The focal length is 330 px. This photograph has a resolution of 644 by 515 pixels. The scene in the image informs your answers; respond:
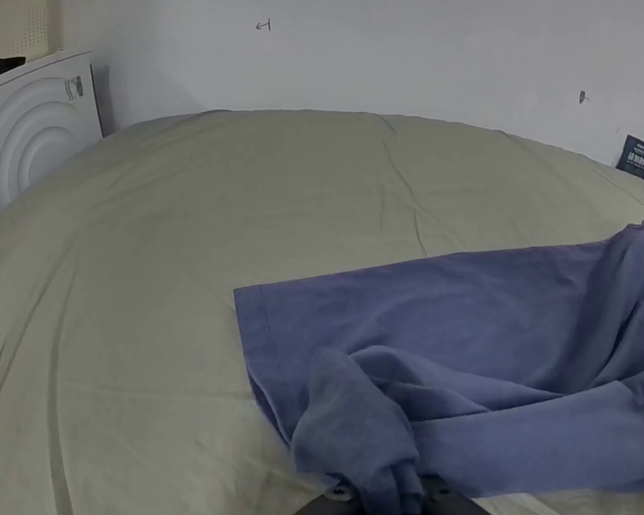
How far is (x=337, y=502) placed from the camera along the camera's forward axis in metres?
0.07

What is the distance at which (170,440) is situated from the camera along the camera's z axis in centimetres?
15.4

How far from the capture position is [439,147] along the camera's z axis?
0.57 metres

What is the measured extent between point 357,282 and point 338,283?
14mm

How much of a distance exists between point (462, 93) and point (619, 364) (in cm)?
92.3

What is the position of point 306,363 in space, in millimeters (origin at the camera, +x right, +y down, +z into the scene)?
(-10, 61, 186)

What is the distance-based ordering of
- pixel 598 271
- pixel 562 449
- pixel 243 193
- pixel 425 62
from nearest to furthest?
pixel 562 449
pixel 598 271
pixel 243 193
pixel 425 62

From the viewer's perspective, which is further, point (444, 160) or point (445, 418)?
point (444, 160)

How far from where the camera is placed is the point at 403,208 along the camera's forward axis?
1.155 feet

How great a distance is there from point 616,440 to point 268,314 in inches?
9.58

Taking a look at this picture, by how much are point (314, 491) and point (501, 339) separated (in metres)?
0.15

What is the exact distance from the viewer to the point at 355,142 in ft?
1.86

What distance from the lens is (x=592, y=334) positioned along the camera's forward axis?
0.596 feet

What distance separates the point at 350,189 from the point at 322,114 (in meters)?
0.52

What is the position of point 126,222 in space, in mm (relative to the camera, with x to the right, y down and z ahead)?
(-239, -53, 365)

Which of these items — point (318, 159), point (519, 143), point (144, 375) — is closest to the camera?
point (144, 375)

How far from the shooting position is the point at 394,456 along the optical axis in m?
0.09

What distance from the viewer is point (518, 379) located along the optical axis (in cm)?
16.1

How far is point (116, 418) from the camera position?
166mm

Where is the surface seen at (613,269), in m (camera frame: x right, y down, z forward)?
(0.291, -0.005, 0.244)

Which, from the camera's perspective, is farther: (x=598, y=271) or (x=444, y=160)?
(x=444, y=160)

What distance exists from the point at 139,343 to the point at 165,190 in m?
0.28
